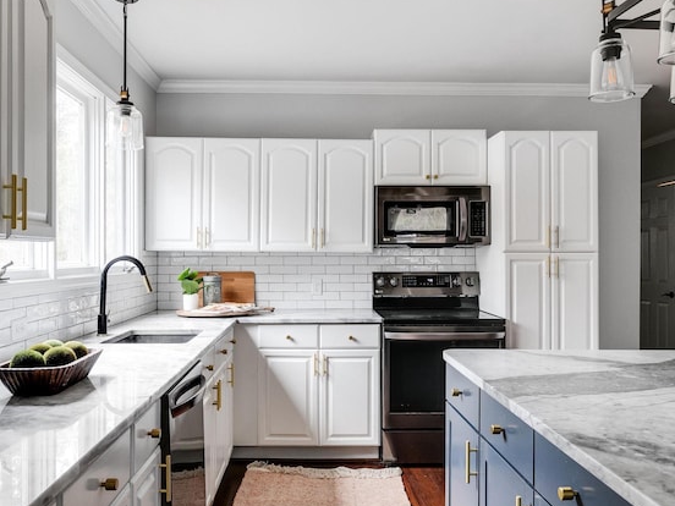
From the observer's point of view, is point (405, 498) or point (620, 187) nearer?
point (405, 498)

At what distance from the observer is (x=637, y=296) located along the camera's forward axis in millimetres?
4054

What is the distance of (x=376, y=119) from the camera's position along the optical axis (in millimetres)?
3992

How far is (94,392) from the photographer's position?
5.01 feet

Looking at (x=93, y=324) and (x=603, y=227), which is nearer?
(x=93, y=324)

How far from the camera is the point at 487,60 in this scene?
138 inches

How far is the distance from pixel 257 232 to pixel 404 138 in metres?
1.19

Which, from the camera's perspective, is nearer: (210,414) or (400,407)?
(210,414)

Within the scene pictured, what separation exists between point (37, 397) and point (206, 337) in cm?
115

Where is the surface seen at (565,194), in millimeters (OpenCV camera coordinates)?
(1493, -381, 3510)

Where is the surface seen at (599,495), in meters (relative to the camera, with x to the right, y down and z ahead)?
(0.52, 0.48, 1.06)

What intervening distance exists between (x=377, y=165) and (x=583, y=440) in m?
2.68

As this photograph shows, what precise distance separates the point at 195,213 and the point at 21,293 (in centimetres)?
162

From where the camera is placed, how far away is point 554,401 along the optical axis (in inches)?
55.9

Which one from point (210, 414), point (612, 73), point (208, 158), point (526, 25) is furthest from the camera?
point (208, 158)

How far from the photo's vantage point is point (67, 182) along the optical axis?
2.63m

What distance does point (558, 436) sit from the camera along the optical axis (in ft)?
3.84

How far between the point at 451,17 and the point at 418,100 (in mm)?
1149

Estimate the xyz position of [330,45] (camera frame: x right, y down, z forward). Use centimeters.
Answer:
(-4, -126, 322)

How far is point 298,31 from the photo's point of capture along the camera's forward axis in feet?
9.86

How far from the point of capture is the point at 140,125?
2082 mm

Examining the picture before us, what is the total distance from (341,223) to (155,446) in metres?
2.20

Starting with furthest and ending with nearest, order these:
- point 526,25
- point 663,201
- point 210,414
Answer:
point 663,201
point 526,25
point 210,414
